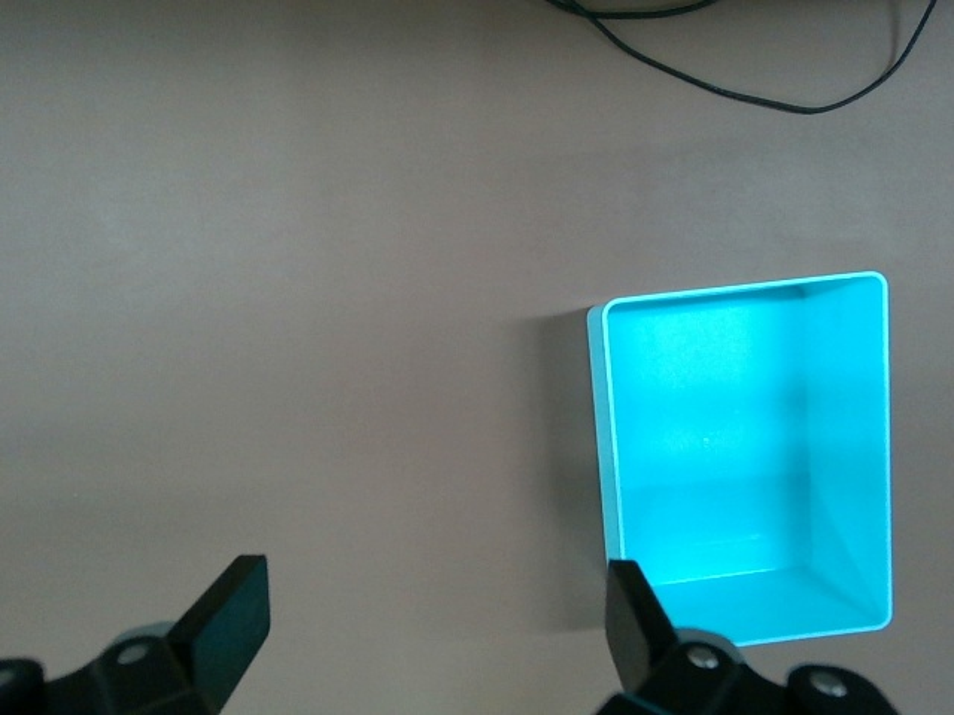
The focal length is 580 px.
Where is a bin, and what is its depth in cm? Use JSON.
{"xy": [746, 462], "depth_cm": 59.5}
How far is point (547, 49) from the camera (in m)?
0.54
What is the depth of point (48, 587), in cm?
57.6
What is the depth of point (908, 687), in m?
0.63
